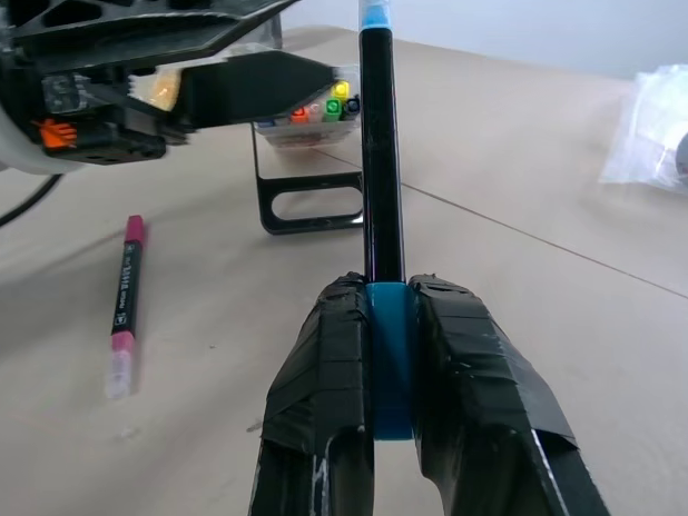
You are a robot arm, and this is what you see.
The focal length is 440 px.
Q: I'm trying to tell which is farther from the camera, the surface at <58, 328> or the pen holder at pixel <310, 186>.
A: the pen holder at pixel <310, 186>
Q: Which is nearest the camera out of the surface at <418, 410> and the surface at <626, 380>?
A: the surface at <418, 410>
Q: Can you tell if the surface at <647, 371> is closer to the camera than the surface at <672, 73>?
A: yes
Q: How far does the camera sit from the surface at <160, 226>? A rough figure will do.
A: roughly 12 inches
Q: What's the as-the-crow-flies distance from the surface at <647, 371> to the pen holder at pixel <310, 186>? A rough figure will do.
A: roughly 8 inches
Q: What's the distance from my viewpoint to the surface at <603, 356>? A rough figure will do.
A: roughly 8 inches
